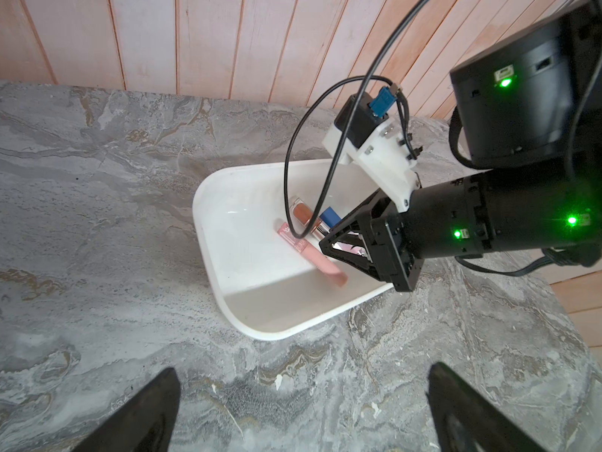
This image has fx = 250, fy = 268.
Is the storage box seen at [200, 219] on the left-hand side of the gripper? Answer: yep
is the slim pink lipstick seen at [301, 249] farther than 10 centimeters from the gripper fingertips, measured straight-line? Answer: yep
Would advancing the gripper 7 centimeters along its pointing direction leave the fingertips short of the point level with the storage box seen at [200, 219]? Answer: yep
